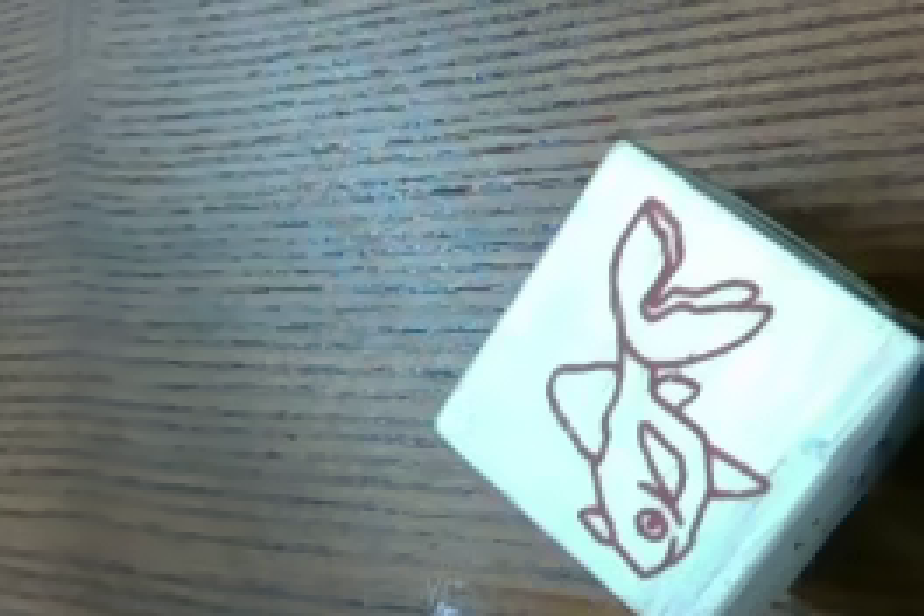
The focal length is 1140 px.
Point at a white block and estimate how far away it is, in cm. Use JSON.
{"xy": [691, 400], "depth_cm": 8.8}
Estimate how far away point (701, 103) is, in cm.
12.0
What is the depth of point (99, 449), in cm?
16.1
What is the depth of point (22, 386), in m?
0.170
